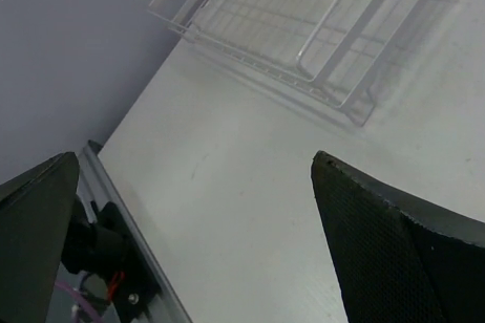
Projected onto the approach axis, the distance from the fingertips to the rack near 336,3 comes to 22.0 cm.
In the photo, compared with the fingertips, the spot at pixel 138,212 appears lower.
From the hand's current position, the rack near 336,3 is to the right.
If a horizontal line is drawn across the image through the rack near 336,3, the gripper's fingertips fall below it.
